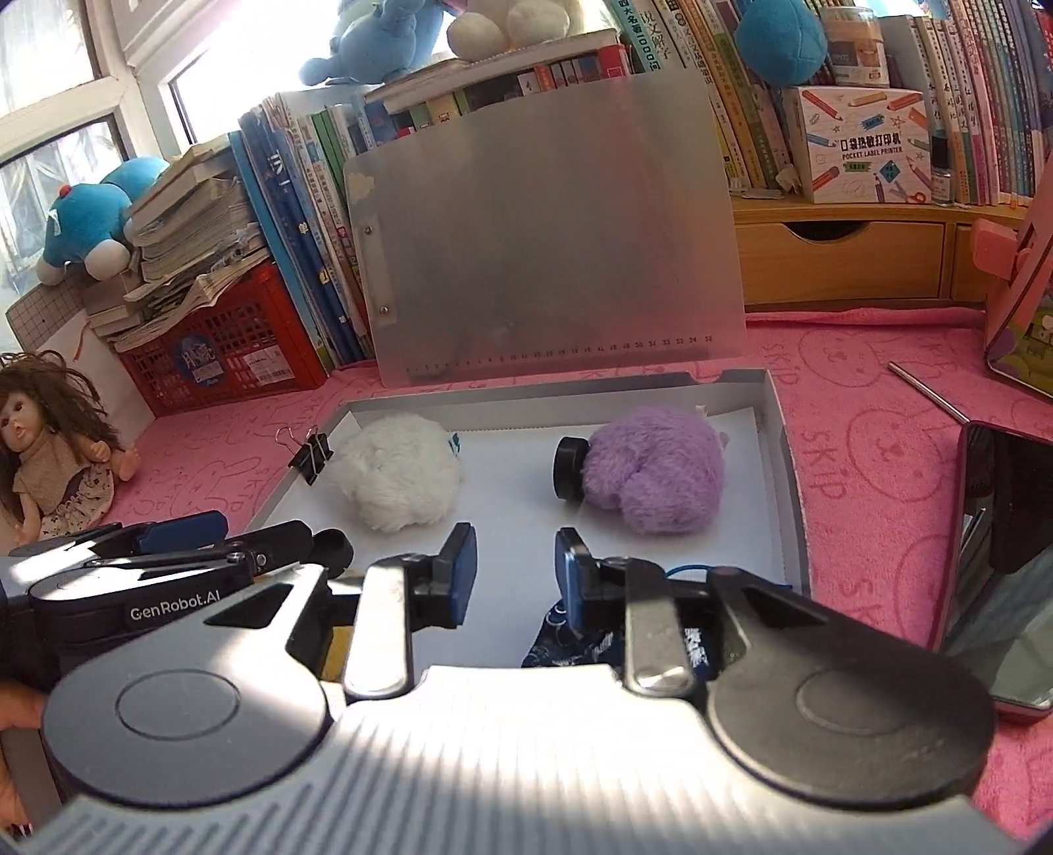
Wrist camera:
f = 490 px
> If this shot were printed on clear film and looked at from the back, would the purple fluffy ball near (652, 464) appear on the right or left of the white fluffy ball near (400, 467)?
left
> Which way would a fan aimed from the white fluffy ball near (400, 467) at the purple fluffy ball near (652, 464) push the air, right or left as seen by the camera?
right
